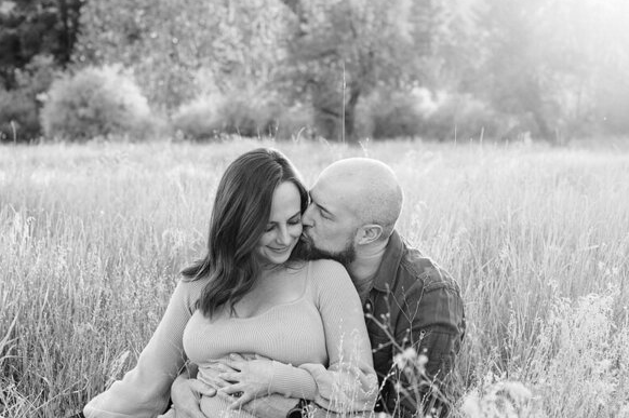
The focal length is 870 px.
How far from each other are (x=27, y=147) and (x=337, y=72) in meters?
14.9

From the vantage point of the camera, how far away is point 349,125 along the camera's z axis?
2785 cm

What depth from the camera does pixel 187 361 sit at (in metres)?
3.51

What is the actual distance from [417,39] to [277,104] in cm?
1960

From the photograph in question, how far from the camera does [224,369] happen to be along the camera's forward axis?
3.17 m

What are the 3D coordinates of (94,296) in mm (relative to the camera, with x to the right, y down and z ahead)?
(-1165, 464, 4576)

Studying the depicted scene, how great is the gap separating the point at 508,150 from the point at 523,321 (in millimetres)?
9504

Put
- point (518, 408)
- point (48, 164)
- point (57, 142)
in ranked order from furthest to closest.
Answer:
point (57, 142) > point (48, 164) > point (518, 408)

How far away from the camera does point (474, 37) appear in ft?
109

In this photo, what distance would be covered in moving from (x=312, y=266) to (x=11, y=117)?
27.2 metres

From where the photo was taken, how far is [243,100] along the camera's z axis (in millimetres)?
25301

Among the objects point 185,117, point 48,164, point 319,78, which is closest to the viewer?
point 48,164

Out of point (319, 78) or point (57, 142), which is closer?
point (57, 142)

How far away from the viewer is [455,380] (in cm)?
361

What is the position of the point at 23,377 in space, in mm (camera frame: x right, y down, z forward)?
(-1359, 787, 4018)

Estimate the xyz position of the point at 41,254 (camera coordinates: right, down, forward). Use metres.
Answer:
(-1.51, 0.25, 4.79)

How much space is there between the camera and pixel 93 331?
4.22 m

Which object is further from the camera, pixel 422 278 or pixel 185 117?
pixel 185 117

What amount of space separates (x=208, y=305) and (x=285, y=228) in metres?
0.41

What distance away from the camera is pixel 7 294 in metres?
4.34

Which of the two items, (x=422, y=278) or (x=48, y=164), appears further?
(x=48, y=164)

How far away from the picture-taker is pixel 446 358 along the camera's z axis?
133 inches

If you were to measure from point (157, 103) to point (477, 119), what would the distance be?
10154 mm
